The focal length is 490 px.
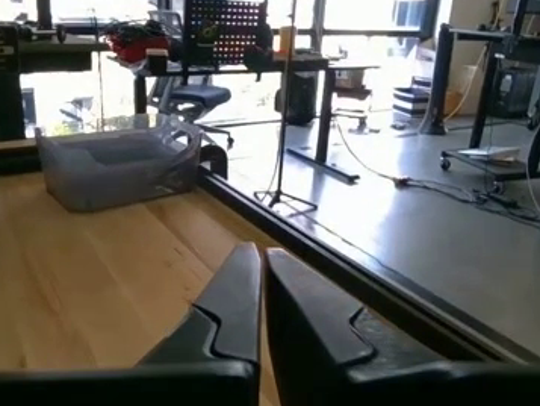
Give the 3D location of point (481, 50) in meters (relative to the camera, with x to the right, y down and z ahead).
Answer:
(2.048, -1.485, 4.918)

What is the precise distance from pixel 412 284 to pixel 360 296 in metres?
1.873

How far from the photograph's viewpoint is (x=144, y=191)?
61.8 centimetres

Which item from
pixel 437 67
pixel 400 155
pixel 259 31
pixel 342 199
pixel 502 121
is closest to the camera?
pixel 259 31

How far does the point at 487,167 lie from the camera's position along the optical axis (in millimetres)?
3483

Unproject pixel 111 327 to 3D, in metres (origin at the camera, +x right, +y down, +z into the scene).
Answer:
(-0.126, 0.099, 0.384)

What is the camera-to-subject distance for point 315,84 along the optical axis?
13.851 feet

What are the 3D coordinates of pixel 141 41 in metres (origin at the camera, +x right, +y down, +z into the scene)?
(-0.727, -0.908, 2.679)

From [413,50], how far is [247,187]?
3.236 m

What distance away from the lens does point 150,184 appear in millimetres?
620

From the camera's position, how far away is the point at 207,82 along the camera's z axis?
3.780 m

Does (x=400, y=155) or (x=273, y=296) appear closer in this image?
(x=273, y=296)

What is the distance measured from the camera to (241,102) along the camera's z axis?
166.16 inches

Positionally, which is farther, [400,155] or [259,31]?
[400,155]

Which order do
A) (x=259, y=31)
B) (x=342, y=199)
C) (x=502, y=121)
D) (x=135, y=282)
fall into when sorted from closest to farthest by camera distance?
(x=135, y=282)
(x=259, y=31)
(x=342, y=199)
(x=502, y=121)

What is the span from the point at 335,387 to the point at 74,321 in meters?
0.372

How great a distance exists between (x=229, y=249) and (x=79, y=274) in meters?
0.155

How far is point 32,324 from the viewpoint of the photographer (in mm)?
378

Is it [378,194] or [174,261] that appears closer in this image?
[174,261]

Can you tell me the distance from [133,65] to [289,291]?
8.993 feet

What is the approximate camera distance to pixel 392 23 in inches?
204.64

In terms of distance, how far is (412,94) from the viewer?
5.009m

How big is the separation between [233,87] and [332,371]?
4.215 m
